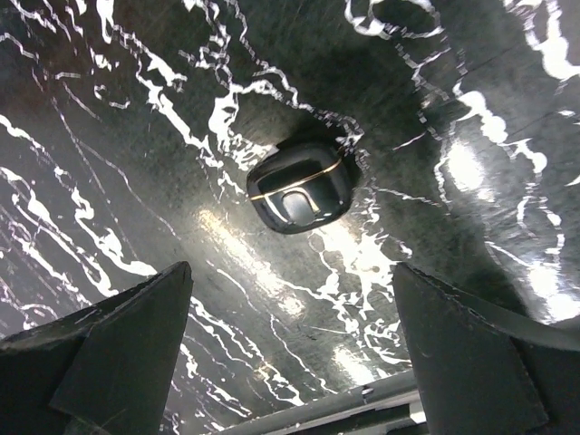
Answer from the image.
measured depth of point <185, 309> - 140 mm
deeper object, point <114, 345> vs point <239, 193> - point <239, 193>
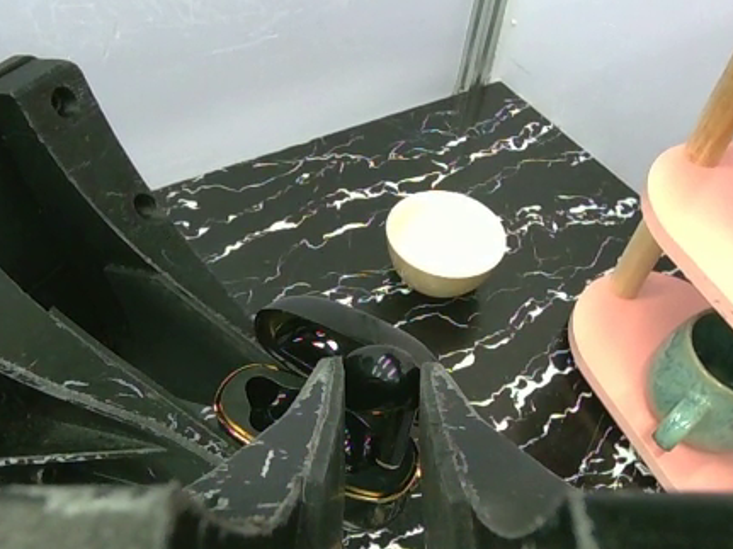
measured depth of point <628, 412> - 559 mm
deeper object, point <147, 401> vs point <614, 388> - point <614, 388>
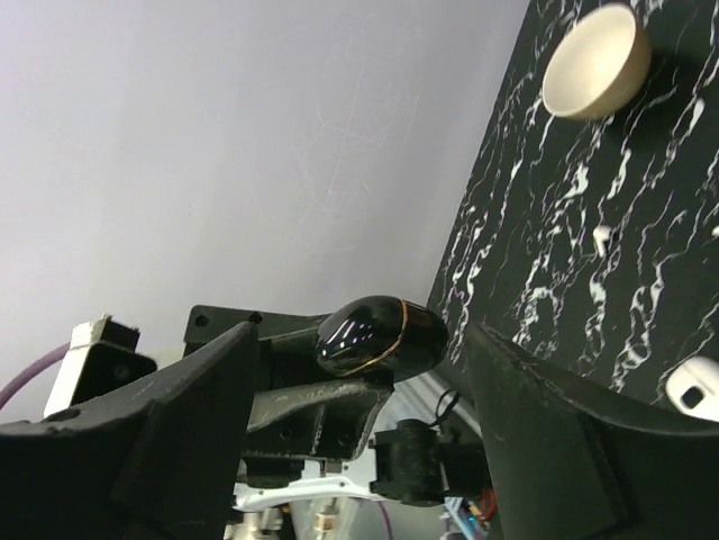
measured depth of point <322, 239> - 735 mm
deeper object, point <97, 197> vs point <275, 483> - point <97, 197>
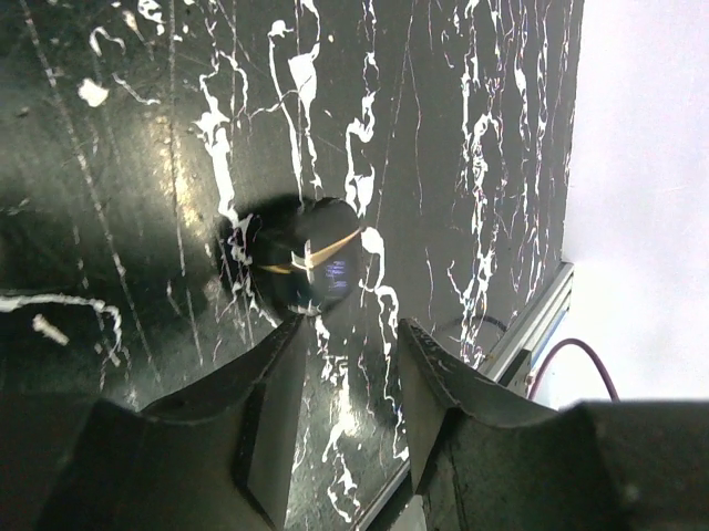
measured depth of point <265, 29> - 151 mm
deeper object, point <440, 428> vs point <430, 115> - point <430, 115>
